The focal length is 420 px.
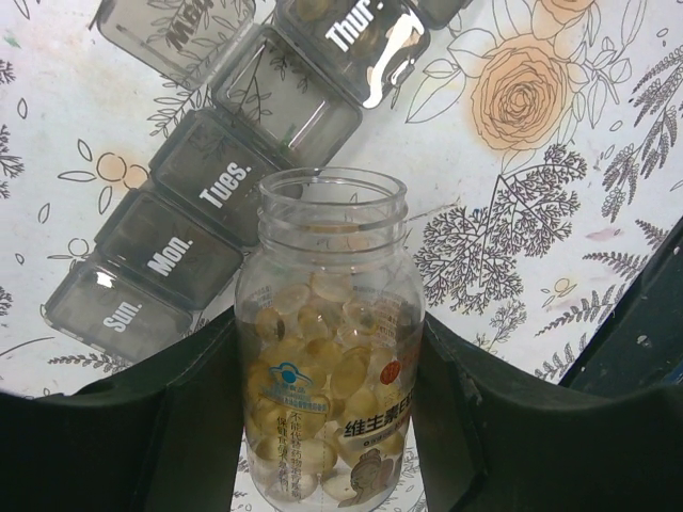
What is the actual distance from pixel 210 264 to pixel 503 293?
0.130 metres

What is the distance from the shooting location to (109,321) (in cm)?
13.4

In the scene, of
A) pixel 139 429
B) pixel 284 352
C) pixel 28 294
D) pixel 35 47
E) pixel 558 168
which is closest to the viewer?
pixel 139 429

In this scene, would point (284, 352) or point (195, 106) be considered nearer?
point (284, 352)

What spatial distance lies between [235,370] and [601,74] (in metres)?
0.168

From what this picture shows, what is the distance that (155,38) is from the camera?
0.124 m

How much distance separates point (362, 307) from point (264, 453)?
0.051m

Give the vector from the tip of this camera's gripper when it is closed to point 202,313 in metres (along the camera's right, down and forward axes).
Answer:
(-0.050, 0.003, 0.015)

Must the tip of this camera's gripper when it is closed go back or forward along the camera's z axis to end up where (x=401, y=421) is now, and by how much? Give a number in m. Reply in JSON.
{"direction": "back", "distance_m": 0.038}

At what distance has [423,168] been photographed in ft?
0.517

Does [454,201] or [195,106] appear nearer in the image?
[195,106]

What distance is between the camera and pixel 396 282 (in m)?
0.101

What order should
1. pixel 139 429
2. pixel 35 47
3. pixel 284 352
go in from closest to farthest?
1. pixel 139 429
2. pixel 284 352
3. pixel 35 47

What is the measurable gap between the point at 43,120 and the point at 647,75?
0.706ft

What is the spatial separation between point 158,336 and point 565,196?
0.169m

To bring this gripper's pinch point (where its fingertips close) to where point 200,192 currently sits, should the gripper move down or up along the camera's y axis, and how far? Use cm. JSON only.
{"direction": "up", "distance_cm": 3.8}

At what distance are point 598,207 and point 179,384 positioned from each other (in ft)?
0.601

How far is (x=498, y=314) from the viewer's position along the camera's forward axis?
0.194 meters

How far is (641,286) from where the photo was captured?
0.209 m

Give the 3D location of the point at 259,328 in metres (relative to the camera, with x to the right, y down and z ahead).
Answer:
(-0.017, 0.016, 0.099)

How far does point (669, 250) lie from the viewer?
0.672ft

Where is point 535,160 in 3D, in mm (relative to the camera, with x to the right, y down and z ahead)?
(80, -40, 165)

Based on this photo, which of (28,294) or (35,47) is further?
(28,294)

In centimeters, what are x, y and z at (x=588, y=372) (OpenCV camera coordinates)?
(14.2, 6.3, 23.0)

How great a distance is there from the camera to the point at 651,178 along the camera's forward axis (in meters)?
0.180

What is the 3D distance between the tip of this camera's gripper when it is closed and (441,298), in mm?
60

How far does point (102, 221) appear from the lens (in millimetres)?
143
